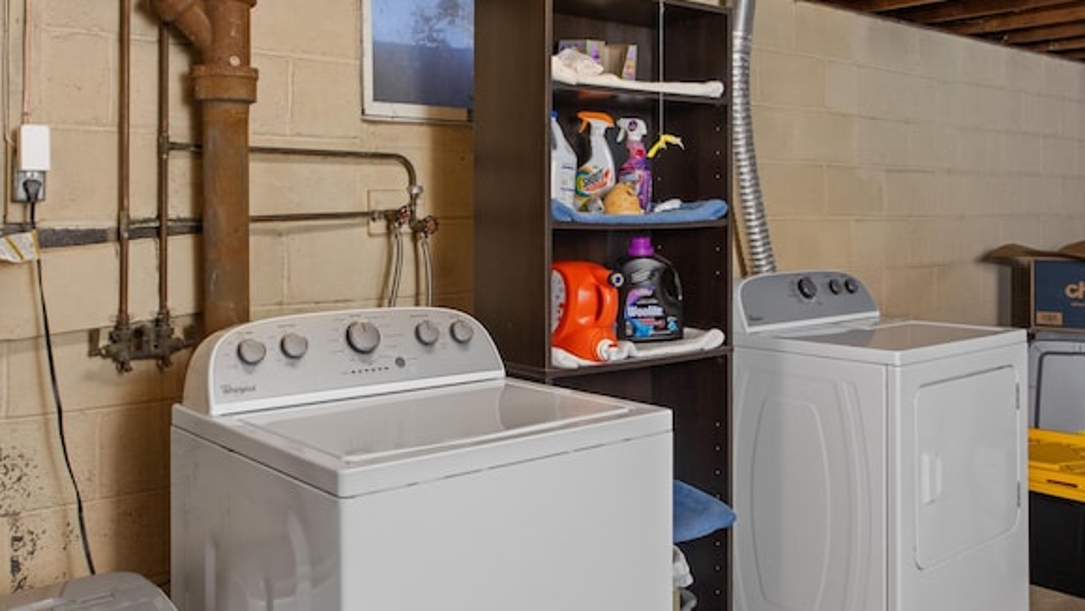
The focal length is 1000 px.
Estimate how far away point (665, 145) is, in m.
2.63
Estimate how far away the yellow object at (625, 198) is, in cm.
245.7
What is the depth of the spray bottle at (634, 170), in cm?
258.6
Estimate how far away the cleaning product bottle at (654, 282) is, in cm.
251.2
